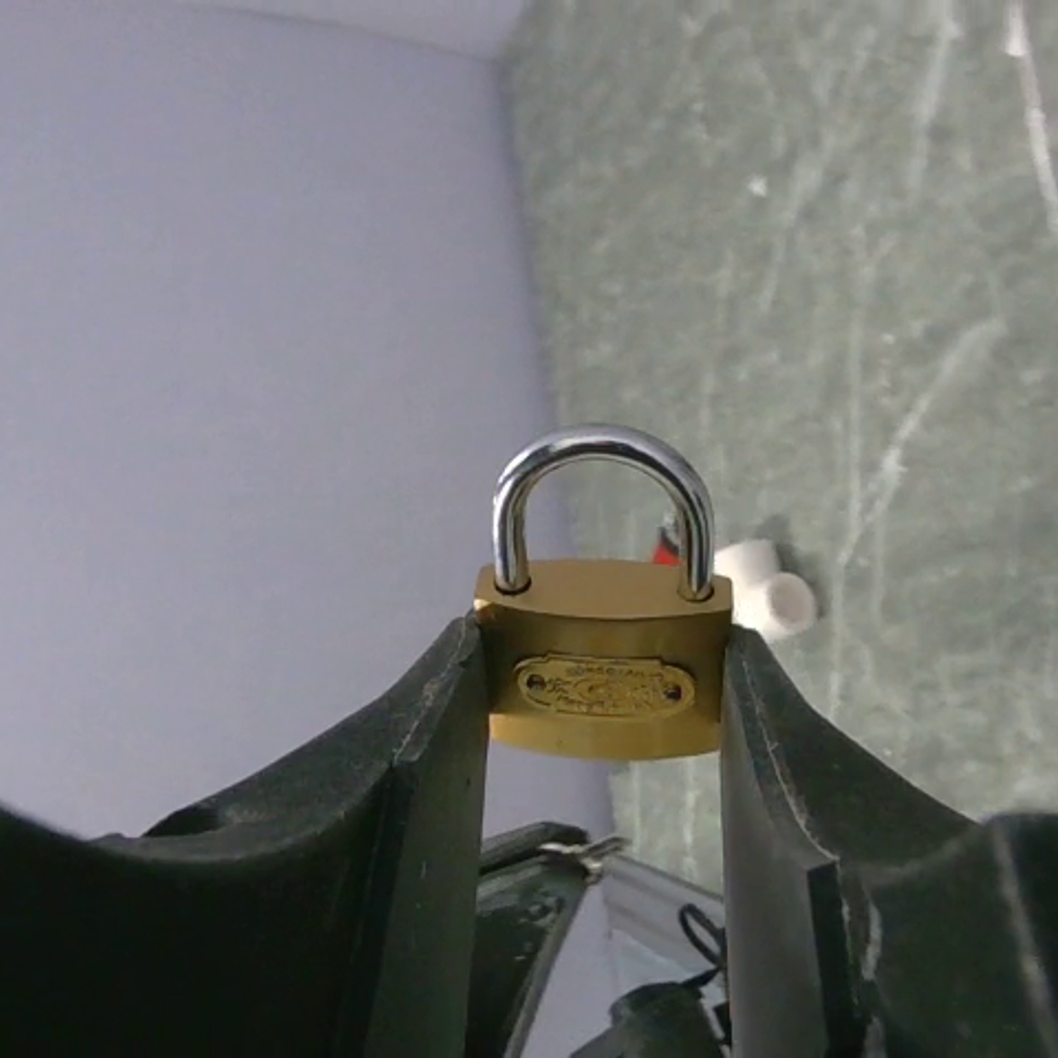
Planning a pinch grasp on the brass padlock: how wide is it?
3.7cm
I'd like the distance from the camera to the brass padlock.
13.3cm
